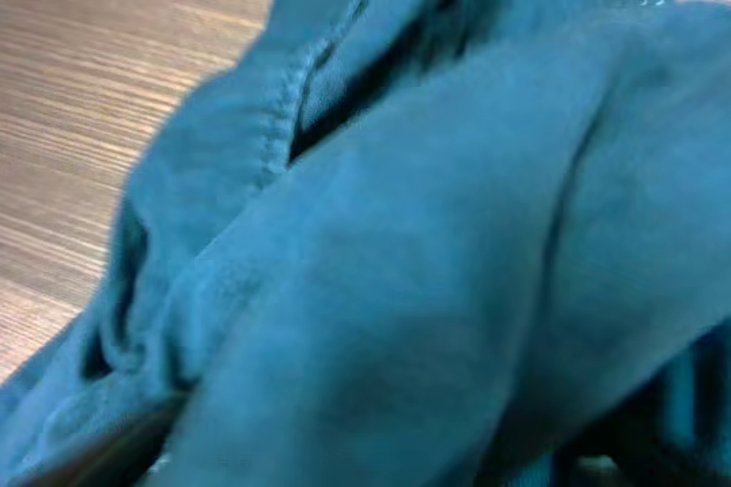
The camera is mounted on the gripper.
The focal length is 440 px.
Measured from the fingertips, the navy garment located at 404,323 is 19 mm away.
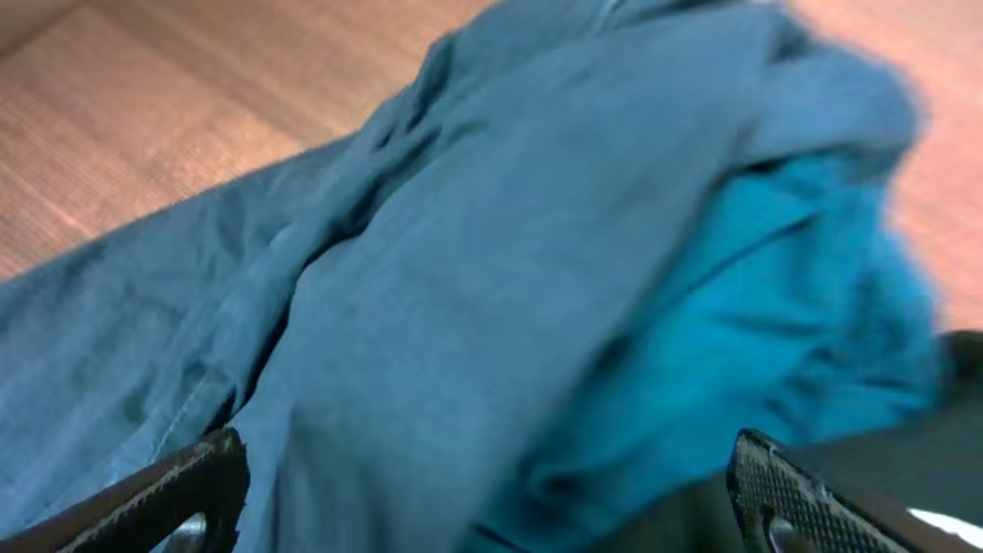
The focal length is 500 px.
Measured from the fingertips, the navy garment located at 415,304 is 65 mm away.
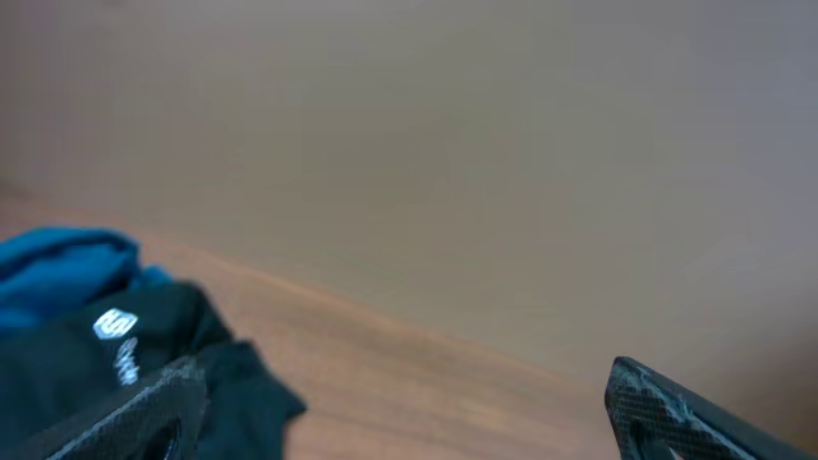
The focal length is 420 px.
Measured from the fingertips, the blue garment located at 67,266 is 347 mm away.
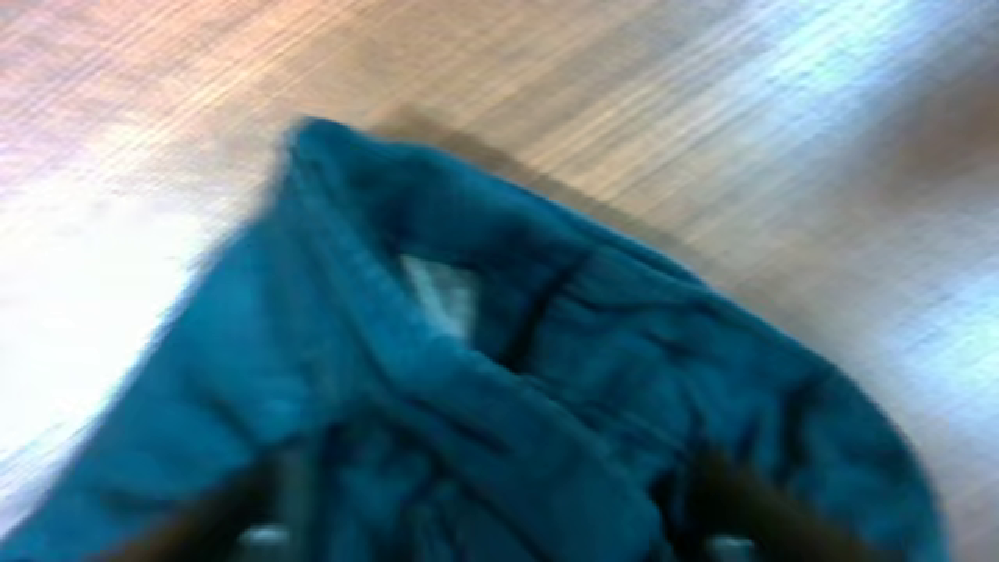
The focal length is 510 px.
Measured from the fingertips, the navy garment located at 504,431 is 29 mm away.
